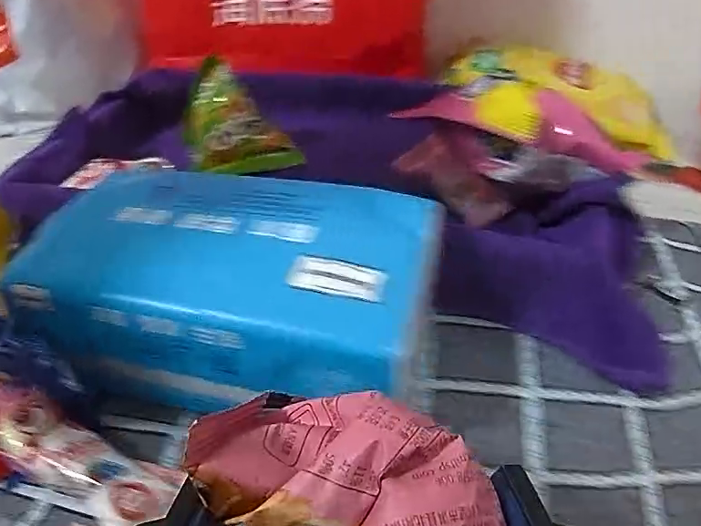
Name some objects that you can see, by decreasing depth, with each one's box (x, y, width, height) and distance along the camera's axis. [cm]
- yellow snack bag: [444, 46, 232, 116]; 38.5 cm
- green snack bag: [184, 56, 121, 118]; 32.0 cm
- light pink packet: [393, 130, 120, 98]; 29.5 cm
- blue box: [1, 170, 441, 240]; 17.2 cm

